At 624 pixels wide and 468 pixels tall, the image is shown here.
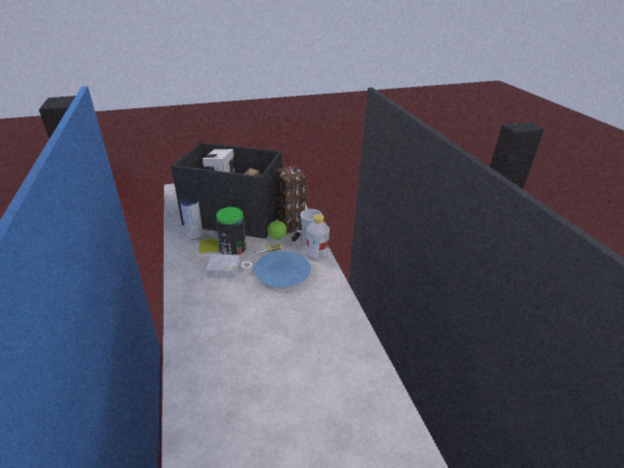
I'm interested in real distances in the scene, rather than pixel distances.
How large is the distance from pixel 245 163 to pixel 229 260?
0.392 metres

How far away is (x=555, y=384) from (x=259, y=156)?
1.029m

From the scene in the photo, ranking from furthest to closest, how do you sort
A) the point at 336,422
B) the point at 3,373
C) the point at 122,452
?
the point at 122,452 > the point at 336,422 > the point at 3,373

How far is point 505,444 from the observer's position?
44.89 inches

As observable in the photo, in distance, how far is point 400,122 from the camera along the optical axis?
4.737 feet

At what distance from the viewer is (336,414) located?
0.840m

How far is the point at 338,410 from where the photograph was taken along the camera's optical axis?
2.780ft

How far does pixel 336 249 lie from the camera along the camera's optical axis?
2846 millimetres

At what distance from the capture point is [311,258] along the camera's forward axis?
1.246 meters

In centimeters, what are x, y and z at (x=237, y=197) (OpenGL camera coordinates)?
(-23.2, 11.3, -126.8)

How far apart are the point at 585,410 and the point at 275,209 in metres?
0.966

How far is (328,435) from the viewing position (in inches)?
31.66

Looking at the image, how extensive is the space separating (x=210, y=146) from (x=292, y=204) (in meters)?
0.370

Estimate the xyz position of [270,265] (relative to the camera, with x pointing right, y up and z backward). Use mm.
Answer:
(-124, -93, -1217)

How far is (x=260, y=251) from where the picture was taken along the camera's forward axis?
1.264 meters

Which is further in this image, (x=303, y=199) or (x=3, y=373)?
(x=303, y=199)

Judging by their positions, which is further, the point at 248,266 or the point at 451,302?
the point at 451,302
